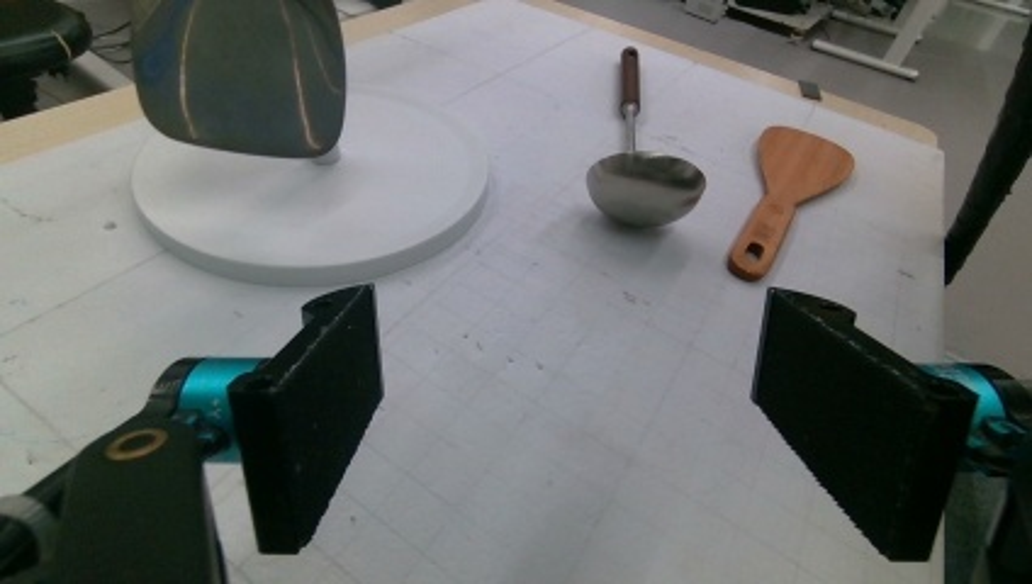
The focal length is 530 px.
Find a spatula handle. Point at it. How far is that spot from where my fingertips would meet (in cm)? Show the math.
Where the fingertips would meet: at (561, 327), depth ≈ 11.4 cm
Spatula handle: at (758, 244), depth ≈ 33.2 cm
Forward = object depth - fingertip depth = 33.2 - 11.4 = 21.8 cm
Right of the fingertips ≈ 14.3 cm
Down from the fingertips ≈ -3.8 cm
Total distance = √(forward² + right² + down²) = √(21.8² + 14.3² + (-3.8)²) = 26.3 cm
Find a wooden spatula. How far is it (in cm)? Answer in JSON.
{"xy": [804, 164], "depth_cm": 41.9}
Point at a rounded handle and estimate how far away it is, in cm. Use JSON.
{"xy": [629, 57], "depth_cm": 50.7}
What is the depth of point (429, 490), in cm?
20.4
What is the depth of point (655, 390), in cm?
25.1
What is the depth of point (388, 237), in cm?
28.7
